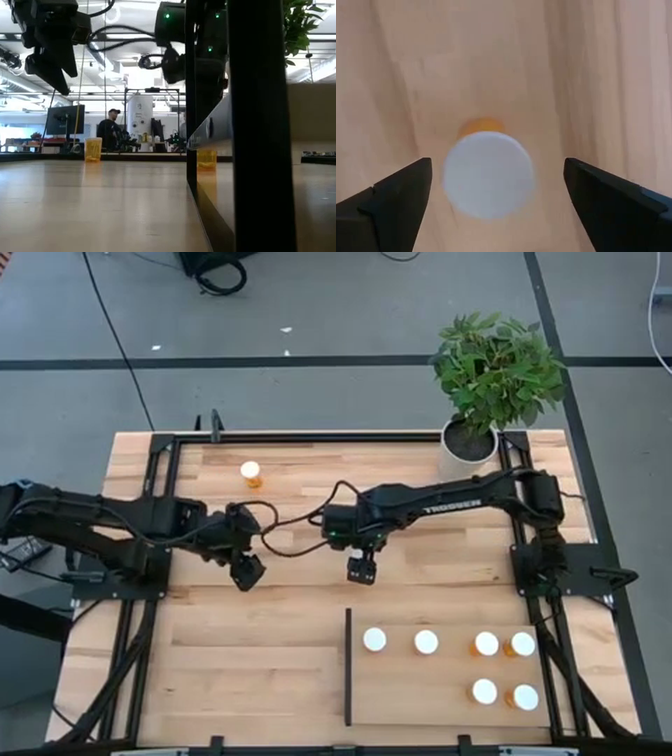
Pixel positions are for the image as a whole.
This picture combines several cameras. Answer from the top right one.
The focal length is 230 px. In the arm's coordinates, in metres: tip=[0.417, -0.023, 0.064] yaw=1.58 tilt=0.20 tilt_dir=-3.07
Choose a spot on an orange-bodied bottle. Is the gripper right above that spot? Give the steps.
Orange-bodied bottle: at (488, 171)
Spot straight below the gripper: (500, 166)
Error right in the image ≈ -0.006 m
Error up in the image ≈ -0.003 m
Image right, in the arm's axes = (cos(yaw), sin(yaw)) = (cos(1.58), sin(1.58)) = (-0.009, 1.000)
Image up, in the arm's axes = (-sin(yaw), cos(yaw)) = (-1.000, -0.009)
Move = error right · image right + error up · image up = -0.006 · (-0.009, 1.000) + (-0.003) · (-1.000, -0.009) = (0.003, -0.006) m
New position = tip + move = (0.417, -0.023) + (0.003, -0.006) = (0.420, -0.029) m
Distance to move = √(0.003² + (-0.006)²) = 0.007 m
Lined up (within 0.02 m)? 0.007 < 0.02, so yes
